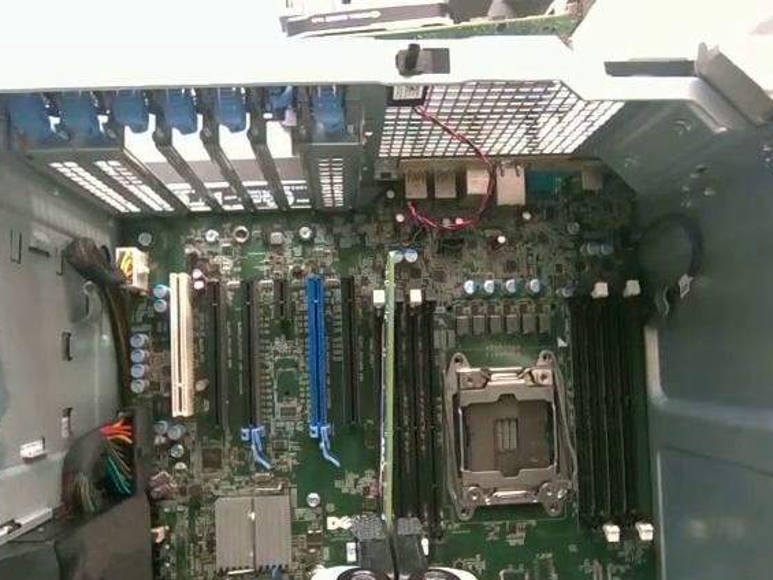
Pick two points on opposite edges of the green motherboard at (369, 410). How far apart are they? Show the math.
Actual size ≈ 27.3 cm
Edges: (162, 423), (599, 396)
Apparent size = sqrt((599 - 162)^2 + (423 - 396)^2) = 438 px
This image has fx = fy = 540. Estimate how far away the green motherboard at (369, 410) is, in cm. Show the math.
Distance = focal length * actual size / apparent size = 540 * 27.3 / 438 = 33.7 cm
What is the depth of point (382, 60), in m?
0.19
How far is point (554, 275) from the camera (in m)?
0.34
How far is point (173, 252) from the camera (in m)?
0.34
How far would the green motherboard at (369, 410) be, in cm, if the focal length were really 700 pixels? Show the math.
Distance = focal length * actual size / apparent size = 700 * 27.3 / 438 = 43.6 cm
